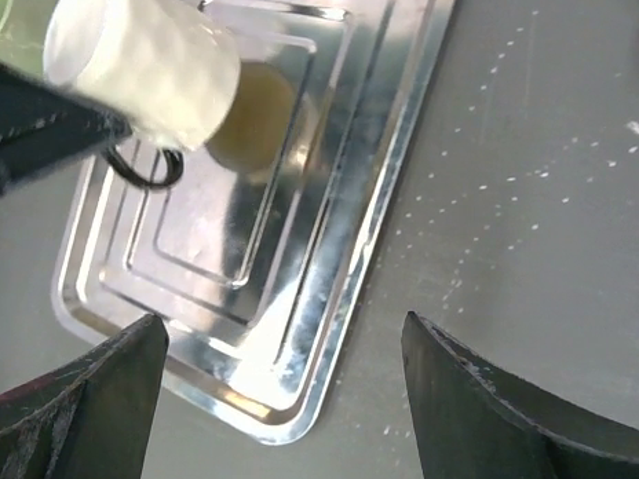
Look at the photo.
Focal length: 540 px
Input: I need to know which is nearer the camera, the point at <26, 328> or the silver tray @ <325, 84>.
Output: That would be the silver tray @ <325, 84>.
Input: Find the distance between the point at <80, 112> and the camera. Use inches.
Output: Maybe 10.8in.
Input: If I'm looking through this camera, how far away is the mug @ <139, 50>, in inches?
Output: 10.8in.
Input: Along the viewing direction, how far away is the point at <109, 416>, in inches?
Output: It's 3.9in away.
